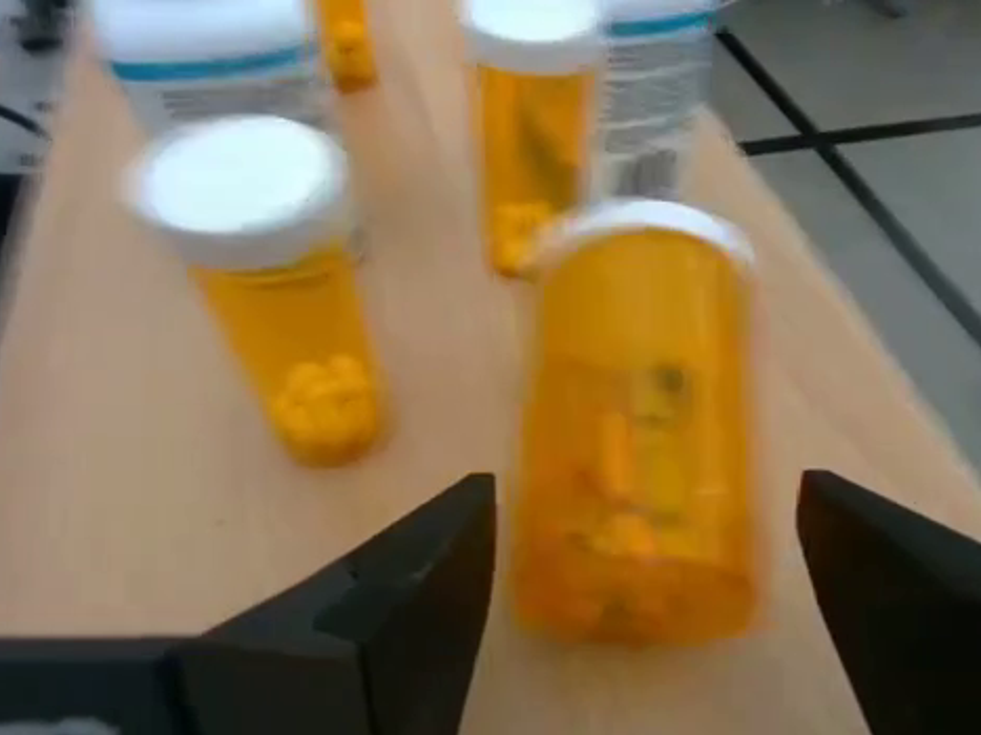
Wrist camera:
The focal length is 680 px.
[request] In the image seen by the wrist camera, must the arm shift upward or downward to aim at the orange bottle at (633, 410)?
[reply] up
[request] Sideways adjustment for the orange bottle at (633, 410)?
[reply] left 3 mm
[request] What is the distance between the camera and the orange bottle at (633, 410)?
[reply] 103 mm
